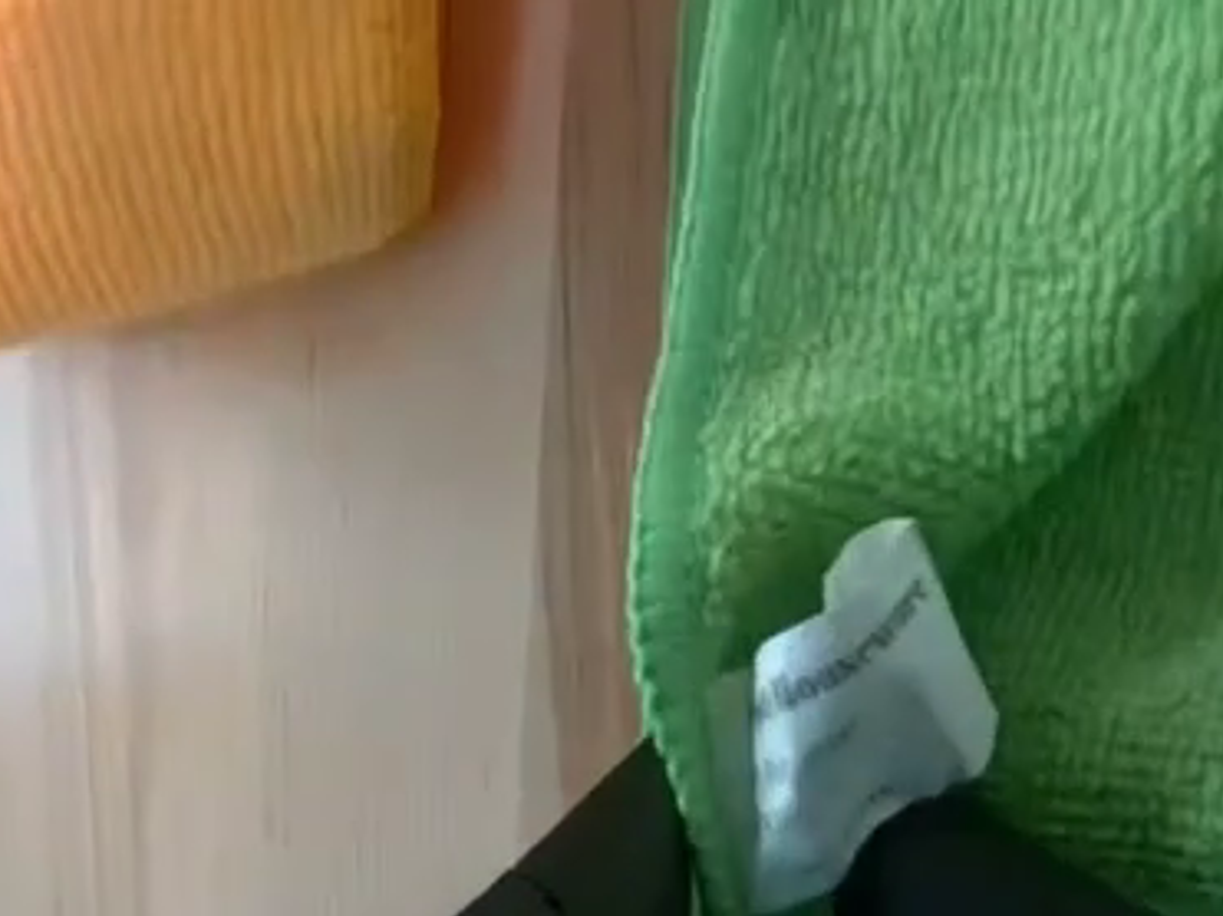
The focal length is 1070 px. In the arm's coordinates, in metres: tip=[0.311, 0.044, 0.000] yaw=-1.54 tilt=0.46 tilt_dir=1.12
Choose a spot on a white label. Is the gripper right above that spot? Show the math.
White label: at (865, 706)
Where the gripper would land: (809, 758)
Error right in the picture ≈ 0.014 m
Error up in the picture ≈ 0.015 m
Picture right, in the arm's axes = (cos(yaw), sin(yaw)) = (cos(-1.54), sin(-1.54)) = (0.031, -1.000)
Picture up, in the arm's axes = (-sin(yaw), cos(yaw)) = (1.000, 0.031)
Move = error right × picture right + error up × picture up = 0.014 × (0.031, -1.000) + 0.015 × (1.000, 0.031) = (0.015, -0.014) m
Target = tip + move = (0.311, 0.044) + (0.015, -0.014) = (0.326, 0.030) m
Length of the move = √(0.015² + (-0.014)²) = 0.021 m
Lined up (within 0.02 m)? 0.021 ≥ 0.02, so no
